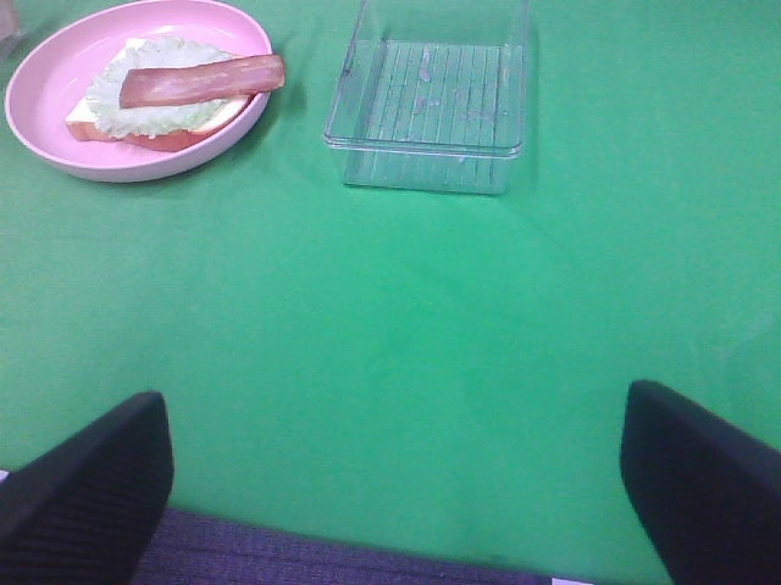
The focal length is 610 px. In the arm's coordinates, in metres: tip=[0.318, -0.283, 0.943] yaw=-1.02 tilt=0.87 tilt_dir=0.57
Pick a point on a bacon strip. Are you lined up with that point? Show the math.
Bacon strip: pixel (245, 76)
Where the gripper would land if it went straight down: (390, 537)
Offset right in the picture ~ -0.101 m
Offset up in the picture ~ 0.307 m
Picture right, in the arm's axes = (cos(yaw), sin(yaw)) = (cos(-1.02), sin(-1.02)) = (0.523, -0.852)
Picture up, in the arm's axes = (-sin(yaw), cos(yaw)) = (0.852, 0.523)
Move = offset right * picture right + offset up * picture up = -0.101 * (0.523, -0.852) + 0.307 * (0.852, 0.523) = (0.209, 0.247) m
New position = tip + move = (0.318, -0.283) + (0.209, 0.247) = (0.527, -0.036) m
Distance to move = sqrt(0.209**2 + 0.247**2) = 0.324 m
Lined up (within 0.02 m)? 0.324 >= 0.02, so no
